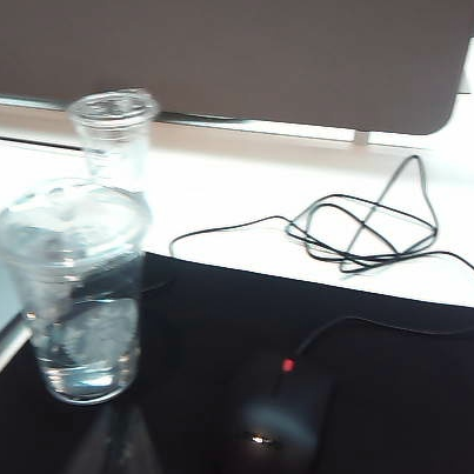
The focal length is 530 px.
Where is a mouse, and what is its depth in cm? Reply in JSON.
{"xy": [273, 415], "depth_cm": 30.2}
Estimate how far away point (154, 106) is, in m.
0.559
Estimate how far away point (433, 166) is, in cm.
65.9
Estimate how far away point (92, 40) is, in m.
0.791
